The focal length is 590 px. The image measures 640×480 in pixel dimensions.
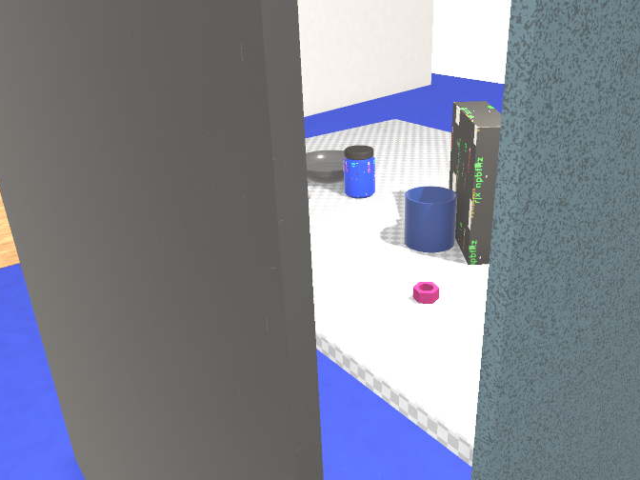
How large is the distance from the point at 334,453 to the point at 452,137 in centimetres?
91.2

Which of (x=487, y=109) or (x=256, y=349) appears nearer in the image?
(x=256, y=349)

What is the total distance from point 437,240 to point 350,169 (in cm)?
29.4

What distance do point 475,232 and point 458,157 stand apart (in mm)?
140

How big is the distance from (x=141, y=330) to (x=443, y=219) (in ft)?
1.69

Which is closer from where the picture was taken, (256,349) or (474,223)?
(256,349)

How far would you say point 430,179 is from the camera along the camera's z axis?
1.29 m

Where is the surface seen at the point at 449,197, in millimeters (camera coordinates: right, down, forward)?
(217, -71, 989)

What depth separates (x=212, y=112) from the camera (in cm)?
34.0

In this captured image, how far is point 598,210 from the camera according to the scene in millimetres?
517

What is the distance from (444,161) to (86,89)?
1.01 meters

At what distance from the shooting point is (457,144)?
96.2 cm

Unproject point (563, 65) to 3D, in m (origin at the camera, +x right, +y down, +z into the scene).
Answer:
(0.174, -0.125, 0.419)

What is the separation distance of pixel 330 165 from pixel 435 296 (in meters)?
0.62

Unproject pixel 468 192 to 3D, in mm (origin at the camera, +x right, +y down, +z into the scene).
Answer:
(226, -72, 898)

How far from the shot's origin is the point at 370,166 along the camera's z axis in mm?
1178

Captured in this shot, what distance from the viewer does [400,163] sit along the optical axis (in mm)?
1409

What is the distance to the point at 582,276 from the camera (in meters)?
0.54

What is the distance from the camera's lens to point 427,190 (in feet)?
3.29

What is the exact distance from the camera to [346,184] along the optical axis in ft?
3.94
